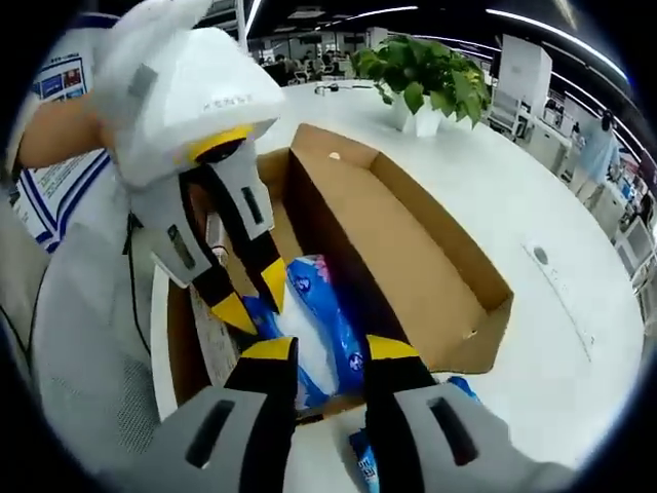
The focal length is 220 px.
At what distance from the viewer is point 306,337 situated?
15.2 centimetres

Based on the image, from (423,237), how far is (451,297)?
89 mm

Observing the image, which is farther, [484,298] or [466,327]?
[484,298]

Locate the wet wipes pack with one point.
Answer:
[364,462]

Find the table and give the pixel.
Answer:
(554, 339)

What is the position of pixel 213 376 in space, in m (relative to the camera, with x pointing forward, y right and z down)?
(0.118, -0.085, 0.097)

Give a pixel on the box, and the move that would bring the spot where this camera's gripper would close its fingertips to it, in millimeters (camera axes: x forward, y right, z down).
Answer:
(411,257), offset (62, 64, -42)

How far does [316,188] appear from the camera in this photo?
20.8 centimetres

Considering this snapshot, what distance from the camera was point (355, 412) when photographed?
15.0cm

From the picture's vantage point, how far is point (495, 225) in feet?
0.945

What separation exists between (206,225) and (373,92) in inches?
42.64

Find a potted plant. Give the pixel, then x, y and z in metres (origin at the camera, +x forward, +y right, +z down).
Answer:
[426, 77], at (0.349, 0.221, -0.377)

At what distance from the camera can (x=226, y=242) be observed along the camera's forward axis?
0.878 feet

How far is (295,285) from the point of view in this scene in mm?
184

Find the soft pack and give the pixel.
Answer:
(313, 329)

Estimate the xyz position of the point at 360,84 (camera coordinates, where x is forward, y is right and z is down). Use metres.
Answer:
(1.095, 0.198, -1.000)

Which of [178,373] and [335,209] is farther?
[335,209]

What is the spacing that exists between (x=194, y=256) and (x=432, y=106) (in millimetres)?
516

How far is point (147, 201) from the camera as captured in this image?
81 millimetres

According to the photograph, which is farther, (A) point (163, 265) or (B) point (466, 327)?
(B) point (466, 327)

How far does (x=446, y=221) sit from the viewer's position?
0.239 m

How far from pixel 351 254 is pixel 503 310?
0.519 ft
